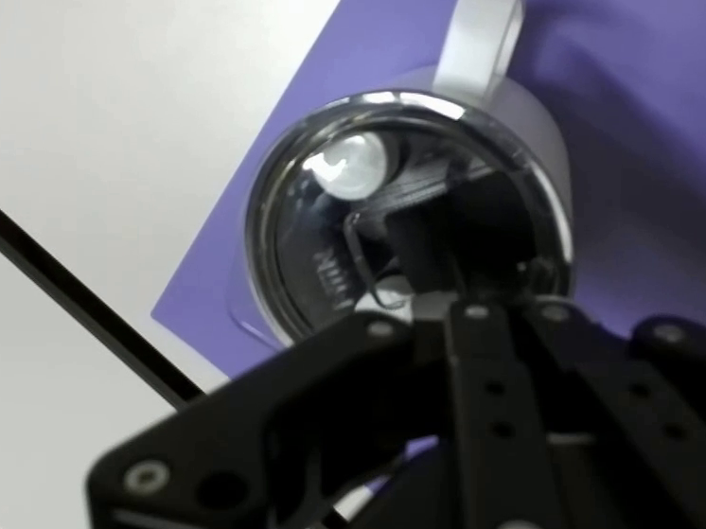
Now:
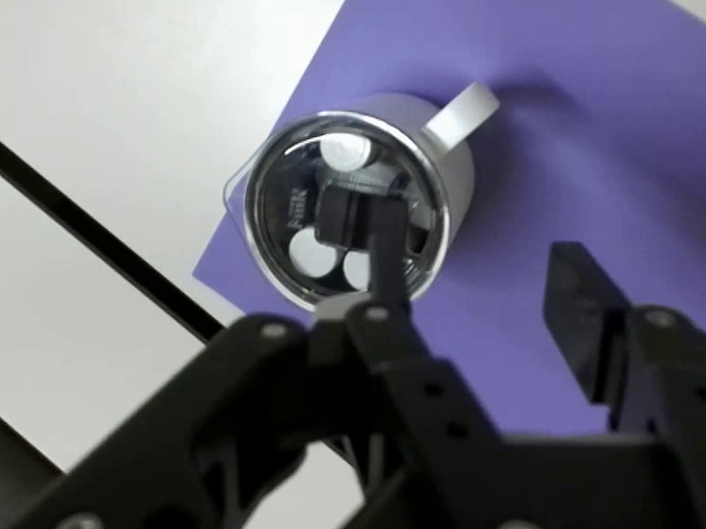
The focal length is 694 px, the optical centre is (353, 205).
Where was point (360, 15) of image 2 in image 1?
out of view
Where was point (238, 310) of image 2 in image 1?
[210, 360]
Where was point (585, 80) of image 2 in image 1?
[691, 97]
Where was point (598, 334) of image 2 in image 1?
on the gripper
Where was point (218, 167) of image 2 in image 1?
[188, 181]
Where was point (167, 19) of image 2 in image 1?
out of view
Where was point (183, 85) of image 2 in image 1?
[145, 73]
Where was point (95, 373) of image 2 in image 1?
[37, 417]
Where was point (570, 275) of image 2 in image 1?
on the gripper
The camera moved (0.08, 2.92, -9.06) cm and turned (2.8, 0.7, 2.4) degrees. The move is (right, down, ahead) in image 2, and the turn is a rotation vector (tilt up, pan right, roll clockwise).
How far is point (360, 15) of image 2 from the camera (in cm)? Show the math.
Same point in image 1: out of view, so can't triangulate
Depth by eye ≈ 35.3 cm
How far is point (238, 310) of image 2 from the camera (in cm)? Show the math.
Same point in image 1: (210, 360)
Lens distortion: small
With the camera's turn undone = (210, 360) rotated by (-2.8, -0.7, -2.4) degrees = (207, 403)
Disparity in y = 403 − 310 = 93 px
Pixels from centre = 403 − 205 = 198 px
Depth = (focal length × move down − pixels from centre × move ahead) / disparity = (694 × 2.92 − 198 × (-9.06)) / 93 = (2026.48 − (-1793.88)) / 93 = 3820.36 / 93 = 41.1 cm
